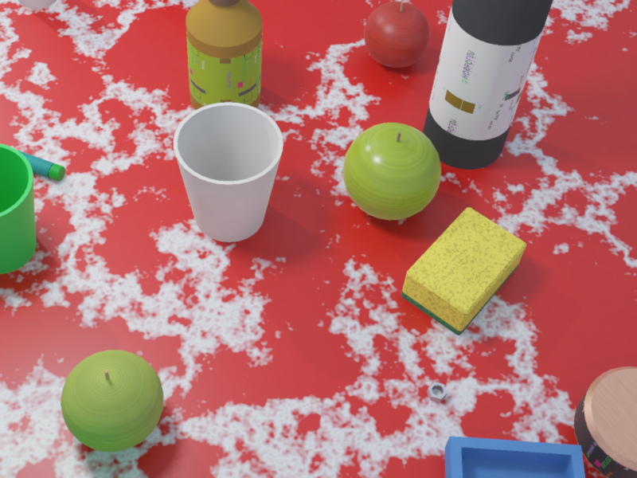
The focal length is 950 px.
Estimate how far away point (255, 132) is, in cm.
77.8
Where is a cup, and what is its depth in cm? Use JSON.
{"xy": [228, 157], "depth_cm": 80.5}
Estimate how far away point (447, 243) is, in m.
0.77
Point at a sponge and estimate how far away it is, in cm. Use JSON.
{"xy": [463, 270], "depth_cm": 75.5}
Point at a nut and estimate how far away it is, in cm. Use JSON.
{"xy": [438, 387], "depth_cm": 72.9}
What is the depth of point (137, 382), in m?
0.65
